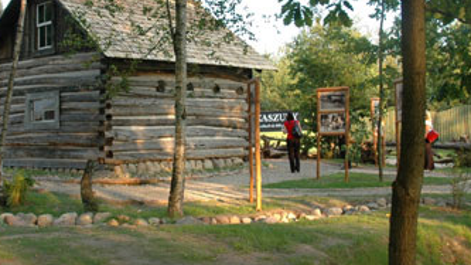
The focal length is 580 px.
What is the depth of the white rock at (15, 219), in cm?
912.9
